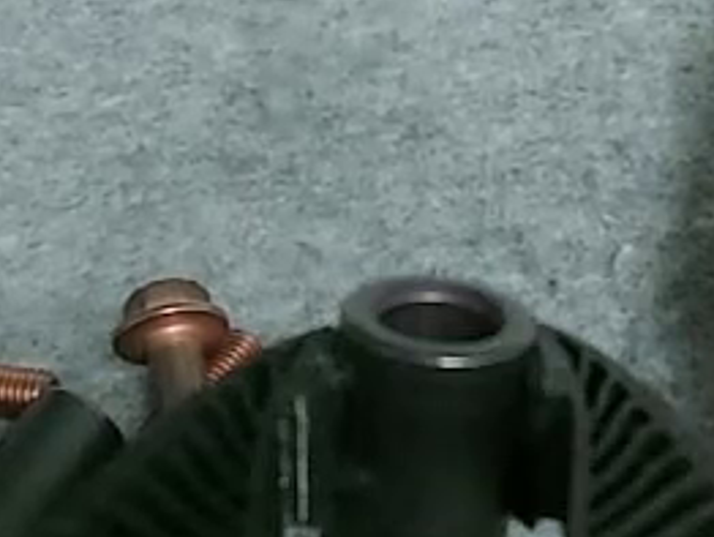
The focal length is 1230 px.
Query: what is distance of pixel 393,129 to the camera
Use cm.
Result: About 27.8 centimetres.
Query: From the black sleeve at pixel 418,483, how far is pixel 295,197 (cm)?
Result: About 15.0 centimetres.
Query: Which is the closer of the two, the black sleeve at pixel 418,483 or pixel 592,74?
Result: The black sleeve at pixel 418,483.
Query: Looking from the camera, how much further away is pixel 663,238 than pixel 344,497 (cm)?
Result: About 11.9 centimetres.
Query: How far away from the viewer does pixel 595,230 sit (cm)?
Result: About 25.0 centimetres.
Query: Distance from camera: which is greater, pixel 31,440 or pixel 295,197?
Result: Pixel 295,197.
